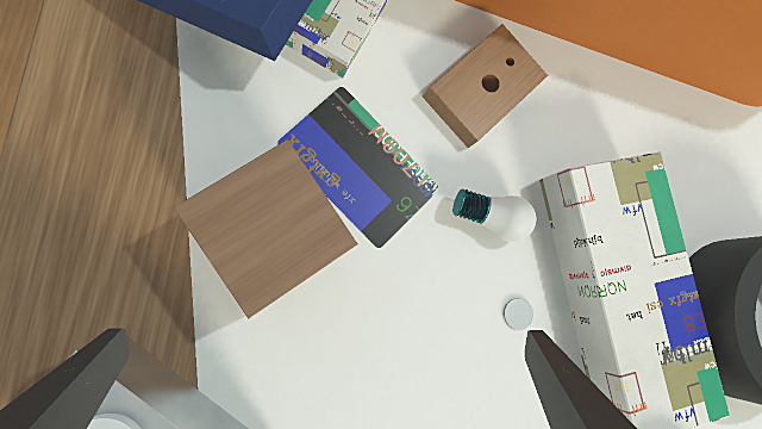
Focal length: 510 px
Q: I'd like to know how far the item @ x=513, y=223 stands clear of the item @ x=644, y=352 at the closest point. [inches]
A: 0.7 inches
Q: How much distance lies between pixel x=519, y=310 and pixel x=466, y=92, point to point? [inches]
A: 5.3 inches
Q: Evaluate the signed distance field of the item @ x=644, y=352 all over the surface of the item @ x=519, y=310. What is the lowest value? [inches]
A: 1.0 inches
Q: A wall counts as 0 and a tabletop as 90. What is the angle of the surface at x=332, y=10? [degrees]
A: 90°
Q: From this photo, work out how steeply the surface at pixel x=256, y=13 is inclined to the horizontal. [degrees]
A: 16°
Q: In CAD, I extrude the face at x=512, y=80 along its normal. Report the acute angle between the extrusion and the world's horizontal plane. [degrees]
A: 90°
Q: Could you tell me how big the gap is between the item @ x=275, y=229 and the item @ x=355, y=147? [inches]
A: 0.2 inches
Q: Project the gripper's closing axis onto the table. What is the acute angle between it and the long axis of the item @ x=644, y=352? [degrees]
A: 78°
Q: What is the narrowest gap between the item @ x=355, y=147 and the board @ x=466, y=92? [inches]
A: 1.2 inches
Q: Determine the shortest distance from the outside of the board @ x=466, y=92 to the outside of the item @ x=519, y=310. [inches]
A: 3.8 inches
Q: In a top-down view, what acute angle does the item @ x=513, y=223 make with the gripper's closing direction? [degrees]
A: 15°
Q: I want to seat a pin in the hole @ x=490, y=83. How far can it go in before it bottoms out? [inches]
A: 0.5 inches
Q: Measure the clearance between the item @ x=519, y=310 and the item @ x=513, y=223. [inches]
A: 1.4 inches
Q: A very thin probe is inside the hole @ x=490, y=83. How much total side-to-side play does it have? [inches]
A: 0.5 inches
